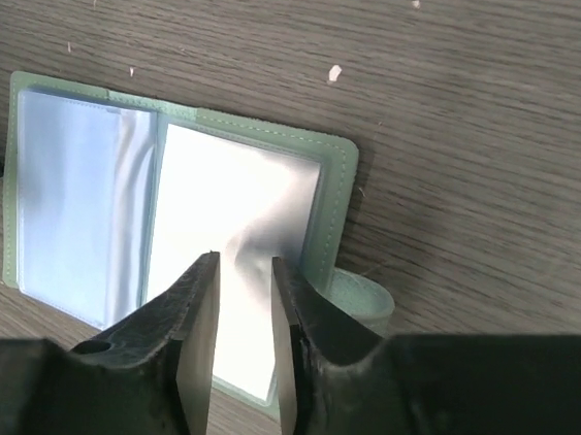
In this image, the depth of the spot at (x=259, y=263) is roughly 16 cm.
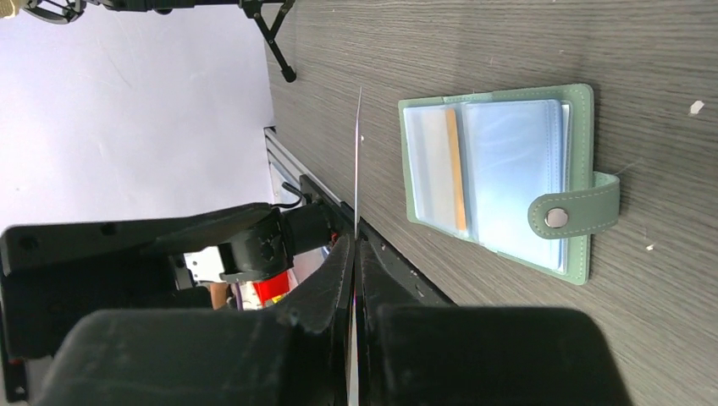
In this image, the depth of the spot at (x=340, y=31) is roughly 36 cm.
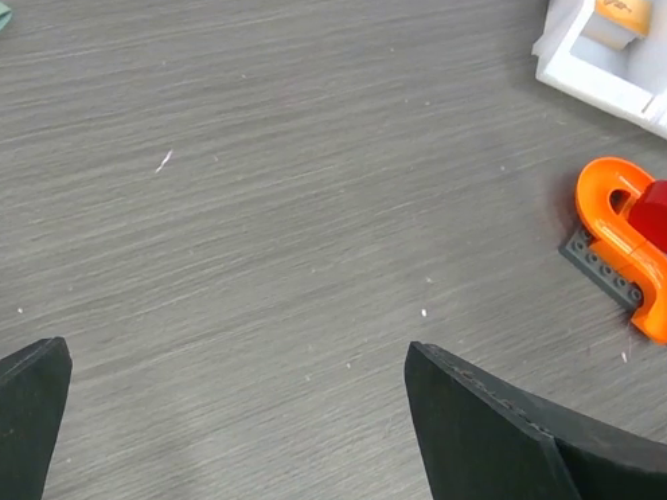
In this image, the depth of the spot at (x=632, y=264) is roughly 54 cm.
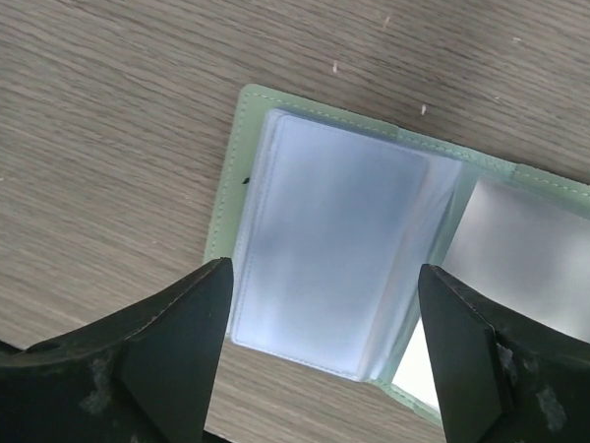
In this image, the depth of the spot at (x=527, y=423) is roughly 7 cm.
